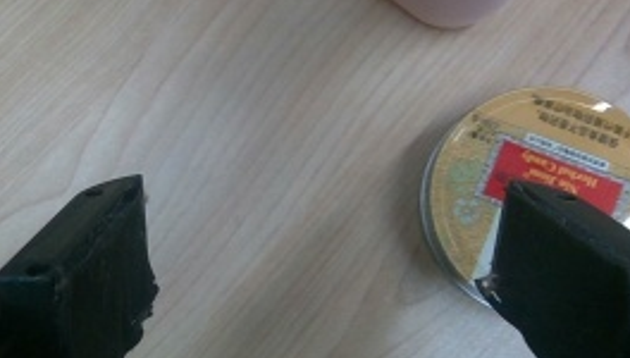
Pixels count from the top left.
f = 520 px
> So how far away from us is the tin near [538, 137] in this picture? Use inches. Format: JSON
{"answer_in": 6.4}
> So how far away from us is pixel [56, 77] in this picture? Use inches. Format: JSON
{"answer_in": 7.7}
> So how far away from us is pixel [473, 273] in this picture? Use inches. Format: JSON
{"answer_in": 6.1}
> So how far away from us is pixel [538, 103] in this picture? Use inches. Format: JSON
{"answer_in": 6.5}
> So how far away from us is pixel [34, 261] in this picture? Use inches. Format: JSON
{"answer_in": 2.7}
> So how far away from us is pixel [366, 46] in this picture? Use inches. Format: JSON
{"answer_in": 7.6}
